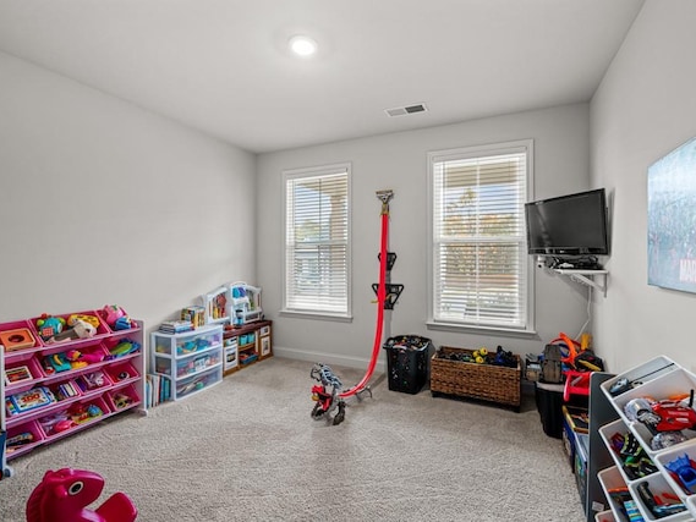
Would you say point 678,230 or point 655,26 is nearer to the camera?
point 678,230

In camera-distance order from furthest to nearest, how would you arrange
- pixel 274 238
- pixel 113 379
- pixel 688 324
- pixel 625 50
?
pixel 274 238
pixel 113 379
pixel 625 50
pixel 688 324

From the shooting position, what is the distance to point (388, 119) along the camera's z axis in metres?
3.44

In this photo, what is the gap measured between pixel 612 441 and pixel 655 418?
42 cm

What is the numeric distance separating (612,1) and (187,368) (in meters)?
4.12

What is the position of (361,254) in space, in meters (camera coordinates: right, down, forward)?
(0.17, -0.07, 4.01)

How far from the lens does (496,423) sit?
8.72ft

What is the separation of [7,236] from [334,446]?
8.73 feet

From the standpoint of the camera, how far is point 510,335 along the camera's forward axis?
3.26 meters

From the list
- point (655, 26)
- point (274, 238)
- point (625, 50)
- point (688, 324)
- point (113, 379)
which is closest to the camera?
point (688, 324)

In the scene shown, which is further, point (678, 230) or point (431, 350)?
point (431, 350)

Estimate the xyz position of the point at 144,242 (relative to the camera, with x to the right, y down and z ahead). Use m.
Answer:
(-1.90, -0.17, 3.33)

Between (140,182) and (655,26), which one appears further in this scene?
(140,182)

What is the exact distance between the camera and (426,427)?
8.66 ft

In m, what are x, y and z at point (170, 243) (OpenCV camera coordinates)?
(-1.78, -0.17, 3.56)

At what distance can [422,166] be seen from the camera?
12.0 ft

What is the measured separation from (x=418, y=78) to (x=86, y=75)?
254cm

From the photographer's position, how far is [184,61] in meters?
2.50

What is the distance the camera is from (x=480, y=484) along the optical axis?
1.97 meters

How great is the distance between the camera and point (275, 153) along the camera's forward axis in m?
4.56

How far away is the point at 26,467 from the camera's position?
2.22 m

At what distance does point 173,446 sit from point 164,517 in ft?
2.37

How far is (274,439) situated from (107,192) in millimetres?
2459
